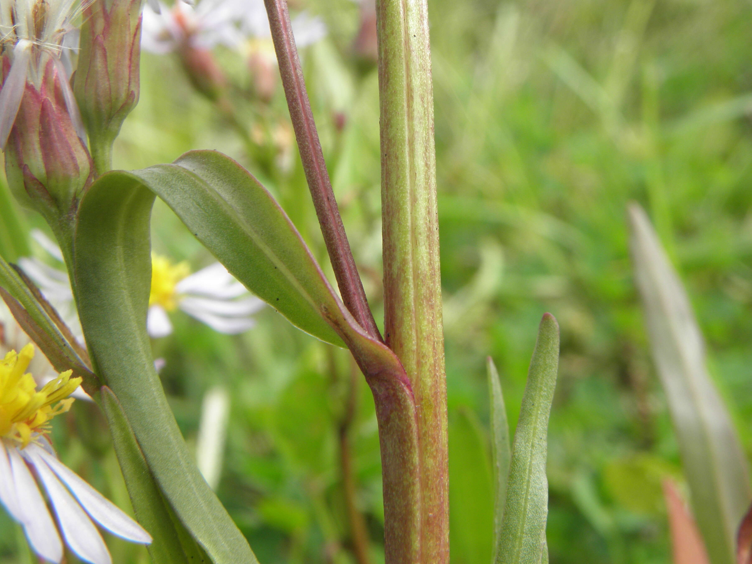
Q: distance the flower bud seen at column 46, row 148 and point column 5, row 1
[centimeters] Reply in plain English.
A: About 1.0 cm.
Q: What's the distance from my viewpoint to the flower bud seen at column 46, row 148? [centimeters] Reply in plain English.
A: I'd say 6.5 cm.
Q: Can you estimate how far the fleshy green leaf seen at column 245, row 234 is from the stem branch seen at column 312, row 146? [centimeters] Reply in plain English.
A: 0.8 cm or so.
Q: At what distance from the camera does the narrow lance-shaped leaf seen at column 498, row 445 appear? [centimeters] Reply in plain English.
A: The camera is 7.4 cm from the narrow lance-shaped leaf seen at column 498, row 445.
